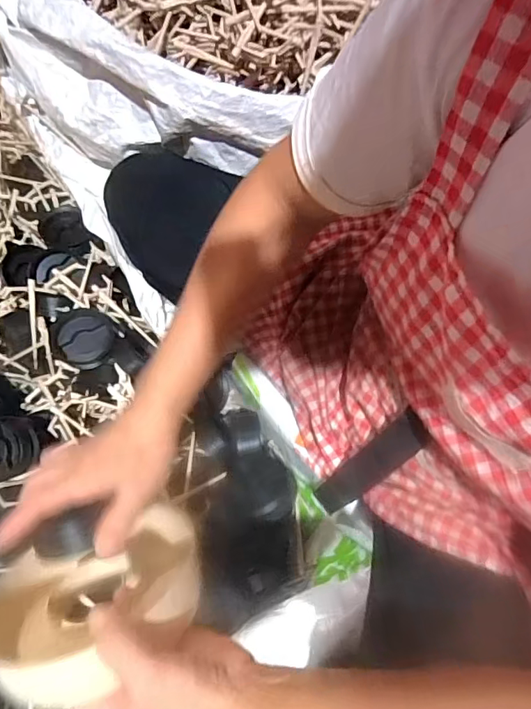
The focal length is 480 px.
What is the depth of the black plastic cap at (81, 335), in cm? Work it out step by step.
Edge pixels: (52, 335), (117, 335)
True size: about 8.2 cm
Size in pixels = 117 - 52 = 65 px
Depth = focal length * true size / size in pixels = 480 * 8.2 / 65 = 60.6 cm
